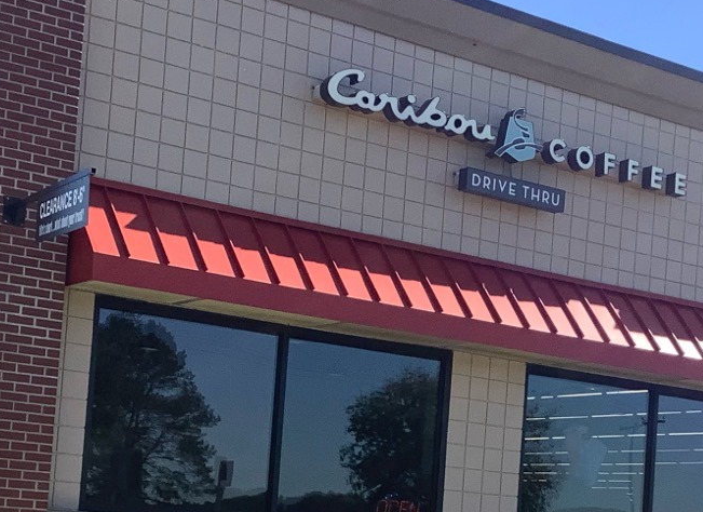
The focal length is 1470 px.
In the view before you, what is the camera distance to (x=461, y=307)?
15.3 meters

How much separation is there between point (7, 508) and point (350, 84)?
18.4ft

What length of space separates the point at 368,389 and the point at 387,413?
1.08 ft

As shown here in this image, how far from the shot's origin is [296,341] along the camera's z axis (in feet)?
48.8

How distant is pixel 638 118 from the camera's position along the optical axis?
17979mm

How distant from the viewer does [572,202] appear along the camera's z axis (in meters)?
17.2

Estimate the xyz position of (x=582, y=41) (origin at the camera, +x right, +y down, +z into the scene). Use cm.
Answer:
(271, -251, 1744)

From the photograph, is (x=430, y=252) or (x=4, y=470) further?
(x=430, y=252)

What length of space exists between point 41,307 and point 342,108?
13.1 feet

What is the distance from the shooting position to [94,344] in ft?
44.7

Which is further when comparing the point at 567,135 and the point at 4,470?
the point at 567,135

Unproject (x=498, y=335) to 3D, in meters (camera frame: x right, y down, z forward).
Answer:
(1.53, 0.83, 15.25)

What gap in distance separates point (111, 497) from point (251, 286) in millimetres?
2373

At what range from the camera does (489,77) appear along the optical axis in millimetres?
16690

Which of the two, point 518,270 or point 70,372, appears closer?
point 70,372

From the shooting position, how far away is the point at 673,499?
17690 mm

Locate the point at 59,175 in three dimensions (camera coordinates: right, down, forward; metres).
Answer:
(-2.66, -0.73, 13.36)

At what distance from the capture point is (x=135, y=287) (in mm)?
13091

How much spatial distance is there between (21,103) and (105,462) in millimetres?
3398

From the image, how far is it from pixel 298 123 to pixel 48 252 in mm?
3168

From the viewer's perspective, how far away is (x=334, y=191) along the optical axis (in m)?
15.2
